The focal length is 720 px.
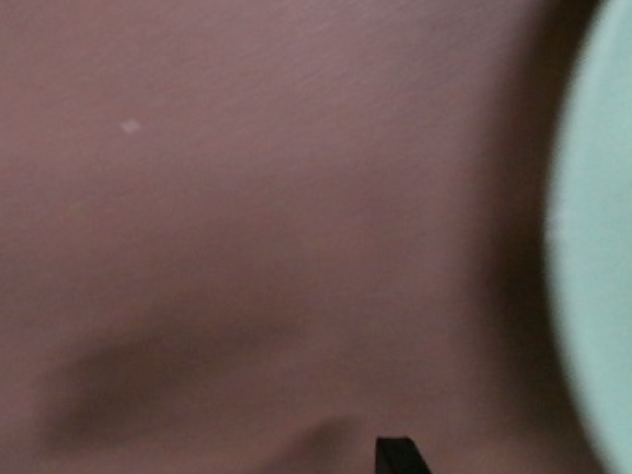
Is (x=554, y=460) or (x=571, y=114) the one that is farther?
(x=554, y=460)

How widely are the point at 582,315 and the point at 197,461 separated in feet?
0.300

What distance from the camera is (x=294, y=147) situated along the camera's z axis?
0.163 meters

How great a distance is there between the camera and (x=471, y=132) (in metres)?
0.166

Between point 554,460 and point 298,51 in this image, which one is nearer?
point 298,51

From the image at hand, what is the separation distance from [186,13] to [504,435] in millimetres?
122

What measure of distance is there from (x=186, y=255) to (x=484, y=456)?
3.33 inches

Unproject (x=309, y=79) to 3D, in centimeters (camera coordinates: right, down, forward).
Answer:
(-0.2, -3.5, 16.0)

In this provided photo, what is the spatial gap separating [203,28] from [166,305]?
6.4cm

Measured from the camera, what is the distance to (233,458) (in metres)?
0.174

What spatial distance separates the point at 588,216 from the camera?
0.516 ft

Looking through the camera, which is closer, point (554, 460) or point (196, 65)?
point (196, 65)

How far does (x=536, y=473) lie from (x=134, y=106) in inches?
5.01

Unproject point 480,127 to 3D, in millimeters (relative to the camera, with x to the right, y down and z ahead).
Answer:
(36, -25, 166)

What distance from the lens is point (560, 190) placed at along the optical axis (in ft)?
0.469

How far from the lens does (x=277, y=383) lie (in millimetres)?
172

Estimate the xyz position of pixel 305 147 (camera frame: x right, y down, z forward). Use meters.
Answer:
(-0.003, -0.020, 0.163)

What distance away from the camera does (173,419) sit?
6.70 inches

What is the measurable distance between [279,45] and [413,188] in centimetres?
4.4

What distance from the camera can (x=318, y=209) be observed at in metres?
0.165

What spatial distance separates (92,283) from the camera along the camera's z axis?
0.162 meters
